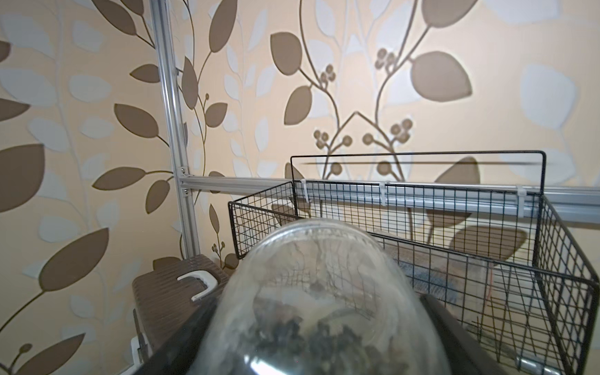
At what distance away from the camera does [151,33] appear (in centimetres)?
72.4

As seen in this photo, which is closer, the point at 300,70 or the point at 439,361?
the point at 439,361

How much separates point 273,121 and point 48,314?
2.231 ft

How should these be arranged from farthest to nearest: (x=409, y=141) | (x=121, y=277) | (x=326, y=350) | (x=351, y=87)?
(x=121, y=277) → (x=351, y=87) → (x=409, y=141) → (x=326, y=350)

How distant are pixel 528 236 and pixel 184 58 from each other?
88.0 cm

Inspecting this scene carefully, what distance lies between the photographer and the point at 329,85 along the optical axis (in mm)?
418

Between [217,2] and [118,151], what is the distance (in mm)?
463

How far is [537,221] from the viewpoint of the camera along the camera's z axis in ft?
0.822

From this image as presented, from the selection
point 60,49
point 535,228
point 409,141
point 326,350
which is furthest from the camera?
point 60,49

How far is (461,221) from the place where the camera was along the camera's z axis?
0.315 meters

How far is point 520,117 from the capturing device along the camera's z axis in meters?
0.261

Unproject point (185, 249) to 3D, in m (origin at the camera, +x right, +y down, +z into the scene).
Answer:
(-0.391, 0.200, 0.841)

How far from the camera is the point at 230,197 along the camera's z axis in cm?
67.2

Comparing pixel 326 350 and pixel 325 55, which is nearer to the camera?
pixel 326 350

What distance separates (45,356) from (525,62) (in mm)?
1053

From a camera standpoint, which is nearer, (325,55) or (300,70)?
(325,55)

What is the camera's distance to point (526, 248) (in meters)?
0.271

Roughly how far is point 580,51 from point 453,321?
1.115ft

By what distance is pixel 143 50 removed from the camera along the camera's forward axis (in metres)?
0.713

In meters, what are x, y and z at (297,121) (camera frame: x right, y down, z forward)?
(-0.004, -0.129, 0.482)

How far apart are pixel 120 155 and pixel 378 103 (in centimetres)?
70.7

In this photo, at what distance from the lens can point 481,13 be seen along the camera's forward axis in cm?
26.8

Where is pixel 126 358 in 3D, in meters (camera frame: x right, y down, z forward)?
(-0.497, 0.458, 0.723)
